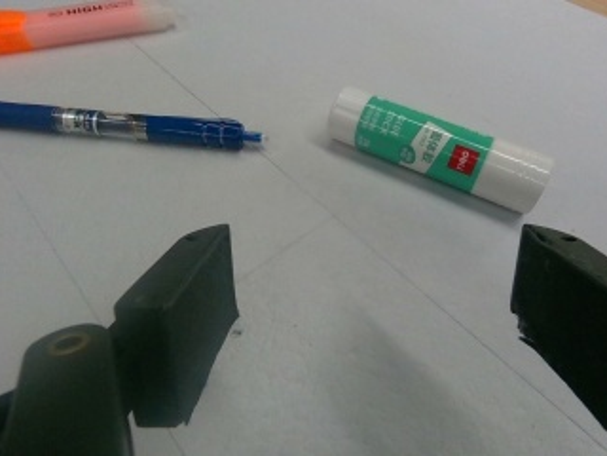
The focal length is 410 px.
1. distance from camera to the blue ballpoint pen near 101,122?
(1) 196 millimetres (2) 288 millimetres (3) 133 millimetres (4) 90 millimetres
1
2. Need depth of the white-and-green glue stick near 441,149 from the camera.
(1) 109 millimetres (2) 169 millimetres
2
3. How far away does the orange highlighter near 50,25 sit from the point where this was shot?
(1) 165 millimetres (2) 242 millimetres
2
